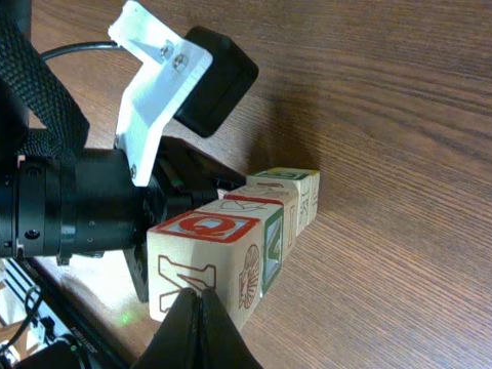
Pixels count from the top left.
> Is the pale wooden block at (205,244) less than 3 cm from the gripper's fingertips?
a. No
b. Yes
b
